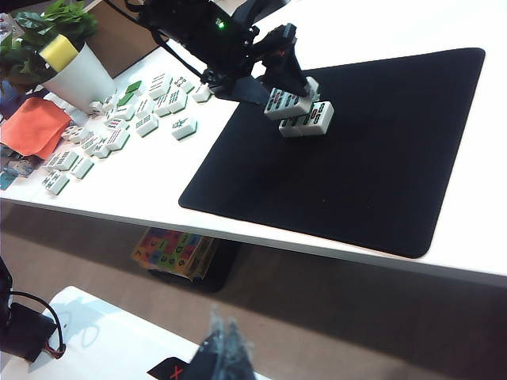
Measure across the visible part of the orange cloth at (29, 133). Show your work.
Physical size ≈ 16.3 cm
Opposite edges: (20, 152), (48, 100)
Size in pixels = √((48 - 20)² + (152 - 100)²) = 59 px
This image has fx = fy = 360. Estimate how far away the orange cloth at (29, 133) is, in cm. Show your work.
Depth = focal length × physical size / size in pixels = 360 × 16.3 / 59 = 99.5 cm
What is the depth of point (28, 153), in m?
0.94
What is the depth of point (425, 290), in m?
1.11
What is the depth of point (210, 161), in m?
0.58
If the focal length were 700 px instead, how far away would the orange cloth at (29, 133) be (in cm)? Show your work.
Depth = focal length × physical size / size in pixels = 700 × 16.3 / 59 = 193.4 cm
